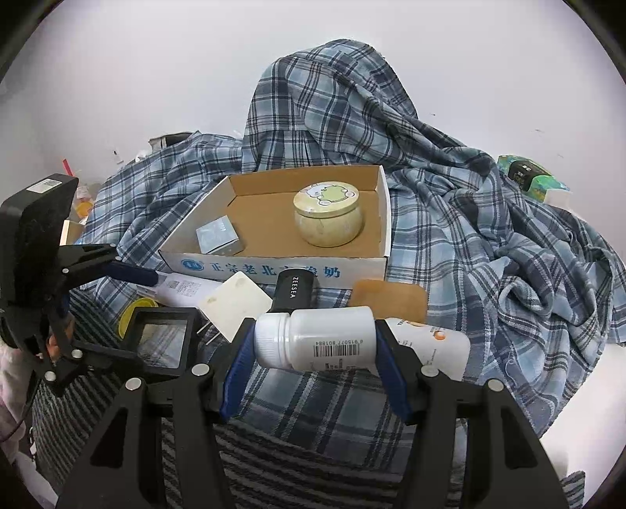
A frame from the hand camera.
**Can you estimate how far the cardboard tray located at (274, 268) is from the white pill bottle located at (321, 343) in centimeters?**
10.9 centimetres.

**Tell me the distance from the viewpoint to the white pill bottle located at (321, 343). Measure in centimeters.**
10.4 centimetres.

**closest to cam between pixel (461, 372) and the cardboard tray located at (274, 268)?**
Pixel (461, 372).

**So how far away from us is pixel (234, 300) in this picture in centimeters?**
18.0 centimetres.

